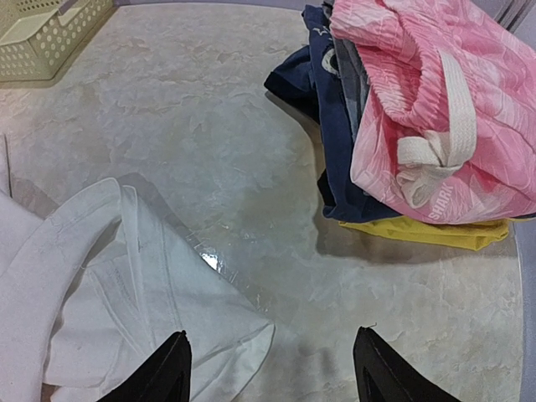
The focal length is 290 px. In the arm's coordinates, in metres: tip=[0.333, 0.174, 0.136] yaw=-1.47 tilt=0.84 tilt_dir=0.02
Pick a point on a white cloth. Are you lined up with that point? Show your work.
White cloth: pixel (101, 280)
Going straight down, the gripper lands at: (258, 331)
Gap right in the image ≈ -0.121 m
Gap up in the image ≈ 0.032 m
Image right, in the arm's axes = (cos(yaw), sin(yaw)) = (cos(-1.47), sin(-1.47)) = (0.101, -0.995)
Image up, in the arm's axes = (-sin(yaw), cos(yaw)) = (0.995, 0.101)
Move = gap right × image right + gap up × image up = -0.121 × (0.101, -0.995) + 0.032 × (0.995, 0.101) = (0.020, 0.124) m
Goal = tip + move = (0.333, 0.174) + (0.020, 0.124) = (0.353, 0.298) m
Length of the move = √(0.020² + 0.124²) = 0.126 m
Lined up (within 0.02 m)? 0.126 ≥ 0.02, so no
